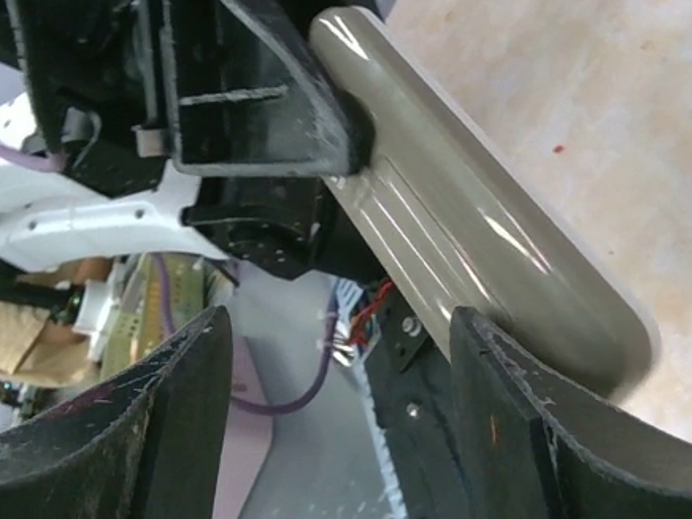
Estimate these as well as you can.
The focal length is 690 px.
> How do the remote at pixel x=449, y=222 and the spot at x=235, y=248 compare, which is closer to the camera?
The remote at pixel x=449, y=222
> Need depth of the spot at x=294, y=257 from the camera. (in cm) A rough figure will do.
Approximately 44 cm
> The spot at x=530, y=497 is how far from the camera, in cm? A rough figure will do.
Approximately 9 cm
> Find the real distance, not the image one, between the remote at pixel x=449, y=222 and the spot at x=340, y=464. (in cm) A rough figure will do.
Approximately 38 cm
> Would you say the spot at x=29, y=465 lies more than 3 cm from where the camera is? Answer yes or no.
Yes
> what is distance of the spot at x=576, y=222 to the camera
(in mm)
Approximately 356 mm
